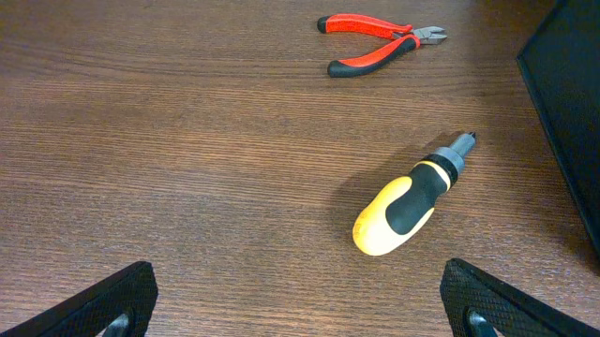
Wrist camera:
Only counting the approach direction, the pliers at pixel x=409, y=37 are forward of the fingertip plane by 8 inches.
Measured sideways from the fingers, the position of the pliers at pixel x=409, y=37 is 4 inches to the right.
The screwdriver at pixel x=398, y=211 is positioned to the gripper's right.
The vertical component of the pliers at pixel x=409, y=37's offset from the gripper axis, in the wrist image, is 2 inches up.
The photo places the screwdriver at pixel x=398, y=211 at a depth of 6 inches.
